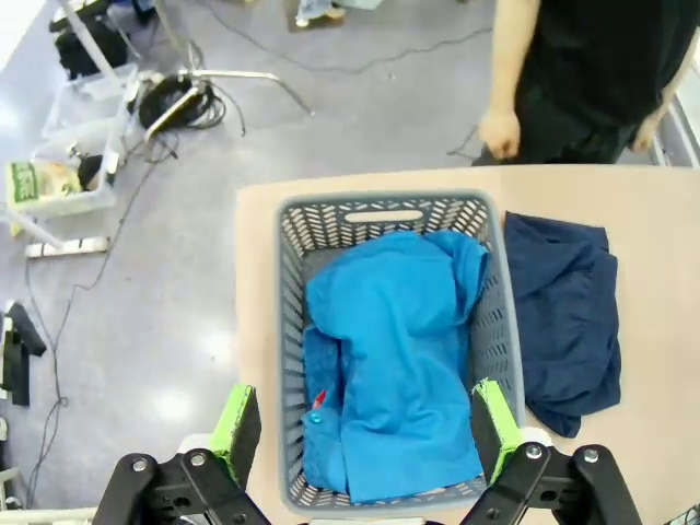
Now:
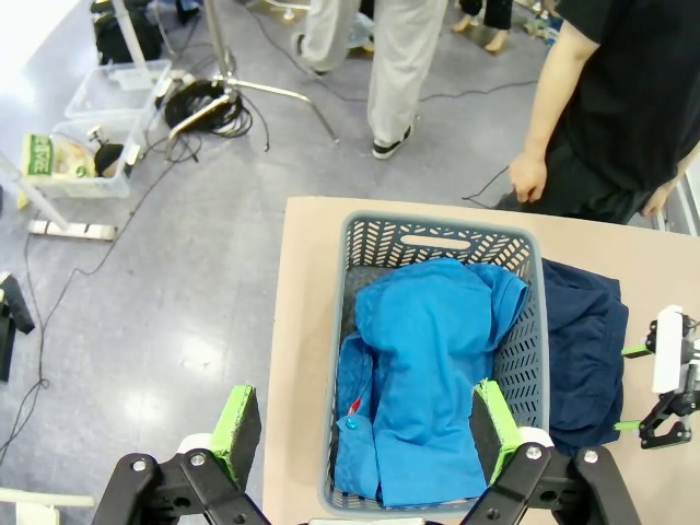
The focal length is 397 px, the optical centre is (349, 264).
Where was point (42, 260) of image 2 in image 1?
[43, 283]
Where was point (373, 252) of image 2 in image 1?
[323, 234]
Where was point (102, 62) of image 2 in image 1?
[71, 78]
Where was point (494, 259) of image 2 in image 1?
[454, 224]
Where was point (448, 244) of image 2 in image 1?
[398, 216]
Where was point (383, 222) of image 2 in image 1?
[319, 205]
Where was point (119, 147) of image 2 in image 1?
[99, 158]
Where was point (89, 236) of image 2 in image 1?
[83, 251]
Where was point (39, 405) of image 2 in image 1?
[62, 423]
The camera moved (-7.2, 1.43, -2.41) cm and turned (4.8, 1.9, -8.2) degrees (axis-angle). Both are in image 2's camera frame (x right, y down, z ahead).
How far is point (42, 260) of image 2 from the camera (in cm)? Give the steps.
In image 1: (43, 283)
Lens distortion: too large to triangulate
Estimated depth ≈ 135.4 cm
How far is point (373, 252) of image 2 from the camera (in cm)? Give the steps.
In image 1: (323, 234)
Lens distortion: small
Without the rotation = (323, 234) rotated by (-4.8, -1.9, 8.2) degrees = (312, 263)
Shift in x = 312 - 373 = -61 px
Pixels from centre = 312 - 349 = -37 px
Depth = (focal length × move right - pixels from centre × move ahead) / shift = (397 × (-7.2) - (-37) × (-2.41)) / (-61) = (-2858.4 - 89.17) / (-61) = -2947.57 / (-61) = 48.3 cm
